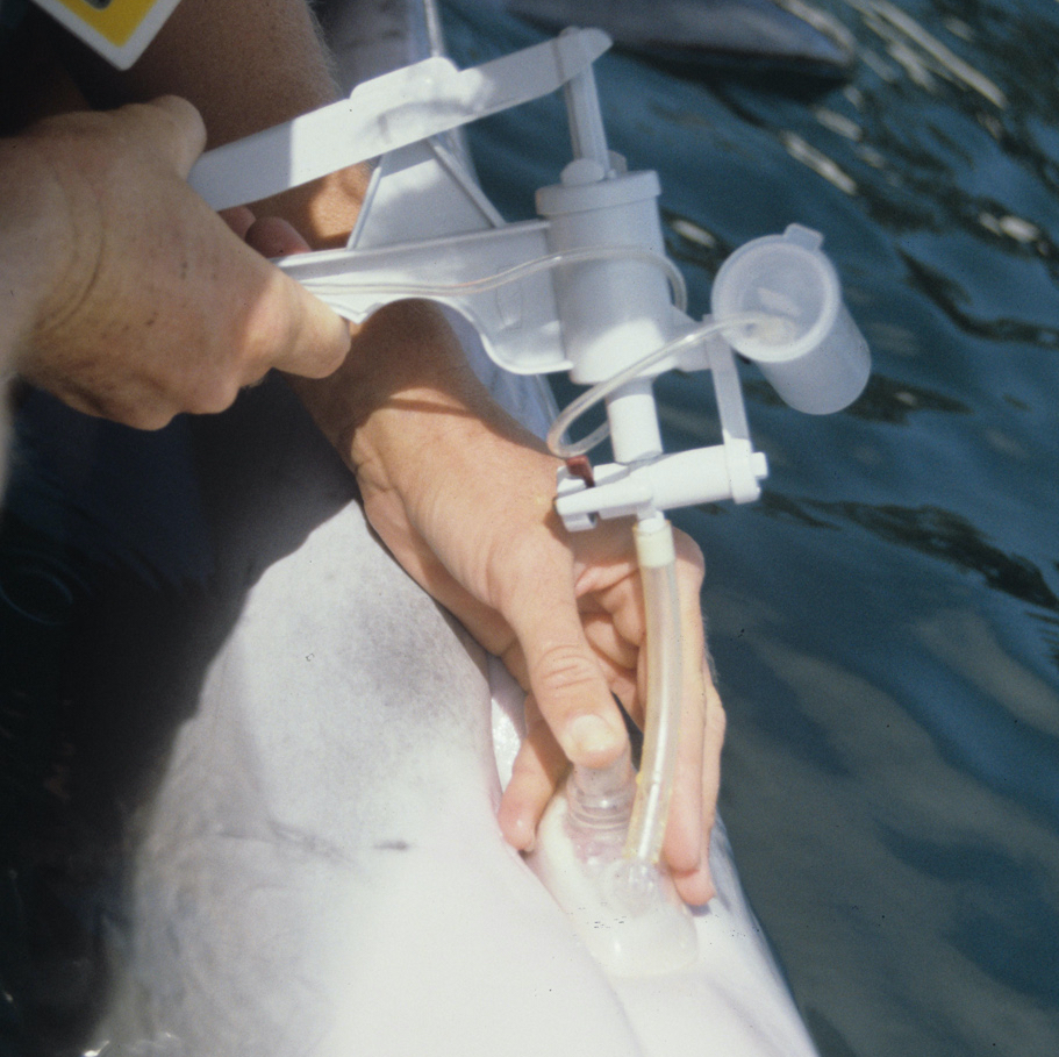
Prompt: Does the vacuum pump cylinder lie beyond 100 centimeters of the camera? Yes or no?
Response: no

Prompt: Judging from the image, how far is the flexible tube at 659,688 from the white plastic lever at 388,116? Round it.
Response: 22 centimeters

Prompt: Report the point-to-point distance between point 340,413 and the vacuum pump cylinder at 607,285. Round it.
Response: 17 centimeters

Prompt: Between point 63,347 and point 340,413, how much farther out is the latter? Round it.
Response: 18 centimeters

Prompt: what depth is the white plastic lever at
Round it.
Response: 64 centimeters

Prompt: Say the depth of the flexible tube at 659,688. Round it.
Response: 66 centimeters

